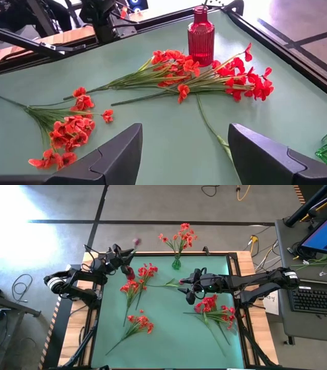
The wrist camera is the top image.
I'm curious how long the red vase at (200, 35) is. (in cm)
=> Roughly 13.1 centimeters
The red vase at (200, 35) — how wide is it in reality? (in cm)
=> Roughly 5.6 centimeters
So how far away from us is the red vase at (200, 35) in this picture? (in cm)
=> Roughly 43.0 centimeters
